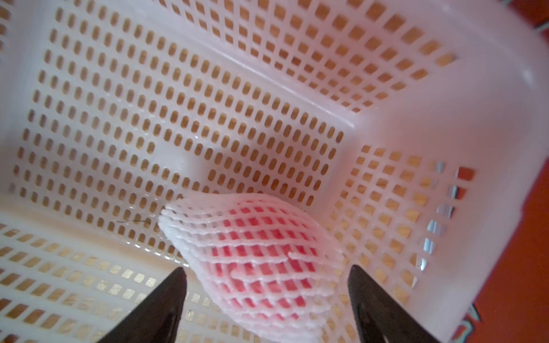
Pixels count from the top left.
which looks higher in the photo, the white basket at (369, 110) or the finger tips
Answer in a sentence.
In the photo, the white basket at (369, 110) appears higher than the finger tips.
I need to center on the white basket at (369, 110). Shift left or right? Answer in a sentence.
To center on the white basket, the arm must translate right.
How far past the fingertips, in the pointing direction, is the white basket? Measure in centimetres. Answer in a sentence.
In the gripper's forward direction, the gap from the tips to the white basket measures 10.3 cm.
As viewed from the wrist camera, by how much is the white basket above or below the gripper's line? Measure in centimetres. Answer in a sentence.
In gripper coordinates, the vertical delta from the gripper's pointing axis to the white basket is 5.6 cm up.
